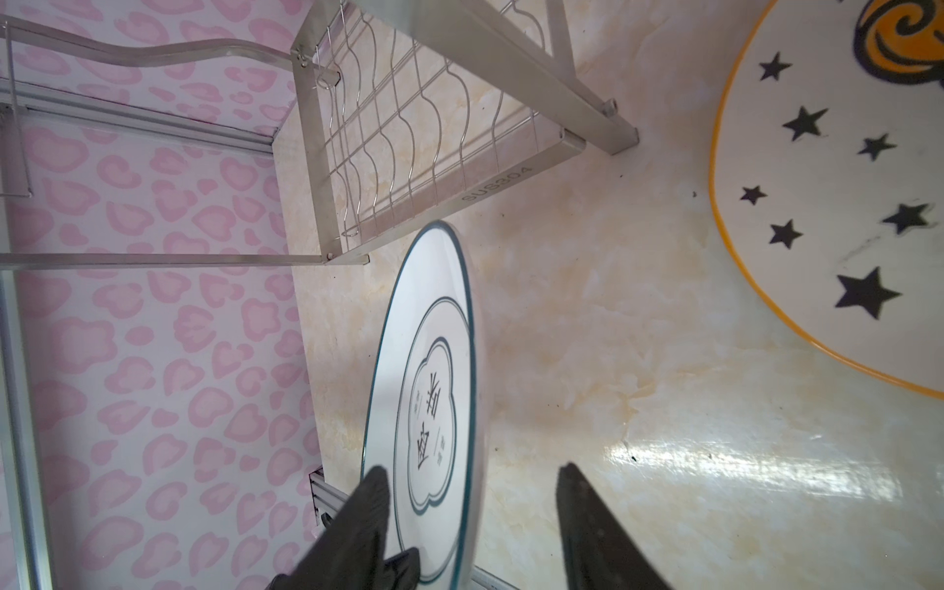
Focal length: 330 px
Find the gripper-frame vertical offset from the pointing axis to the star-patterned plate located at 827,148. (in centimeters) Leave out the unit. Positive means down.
-7.6
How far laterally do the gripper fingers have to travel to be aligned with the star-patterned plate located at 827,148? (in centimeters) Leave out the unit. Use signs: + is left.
-18.0
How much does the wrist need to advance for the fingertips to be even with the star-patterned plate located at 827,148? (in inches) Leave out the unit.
4.5
